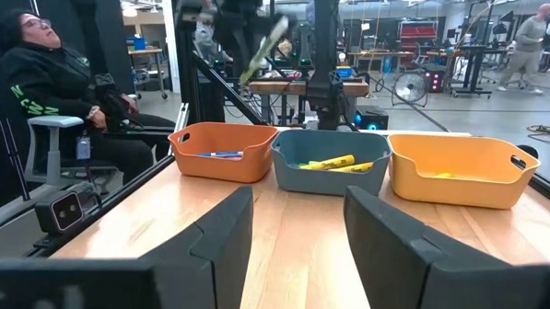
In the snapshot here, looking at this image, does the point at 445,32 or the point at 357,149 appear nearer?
the point at 357,149

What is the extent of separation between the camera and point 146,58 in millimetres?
4107

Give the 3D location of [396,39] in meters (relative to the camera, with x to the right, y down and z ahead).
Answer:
(1.501, -1.427, 3.709)

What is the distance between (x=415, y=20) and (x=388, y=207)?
4.347 m

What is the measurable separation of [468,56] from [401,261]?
15.261 feet

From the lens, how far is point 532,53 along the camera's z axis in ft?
11.992

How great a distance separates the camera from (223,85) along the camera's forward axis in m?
0.778

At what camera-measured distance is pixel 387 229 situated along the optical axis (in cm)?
7.3

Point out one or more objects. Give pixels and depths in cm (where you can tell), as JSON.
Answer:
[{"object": "person", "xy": [50, 84]}, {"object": "orange tray", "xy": [221, 150], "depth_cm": 70.9}]

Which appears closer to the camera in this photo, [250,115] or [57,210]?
[57,210]

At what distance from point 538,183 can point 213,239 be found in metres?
0.681

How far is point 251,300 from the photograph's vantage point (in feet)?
1.037

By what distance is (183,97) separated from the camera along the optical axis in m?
0.796

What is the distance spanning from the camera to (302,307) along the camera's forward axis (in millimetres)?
306

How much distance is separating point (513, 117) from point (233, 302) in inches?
162.63

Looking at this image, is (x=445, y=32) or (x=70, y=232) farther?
(x=445, y=32)

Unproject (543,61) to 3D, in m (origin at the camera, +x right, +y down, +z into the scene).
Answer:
(3.246, -1.132, 3.641)

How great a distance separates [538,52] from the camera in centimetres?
363.1
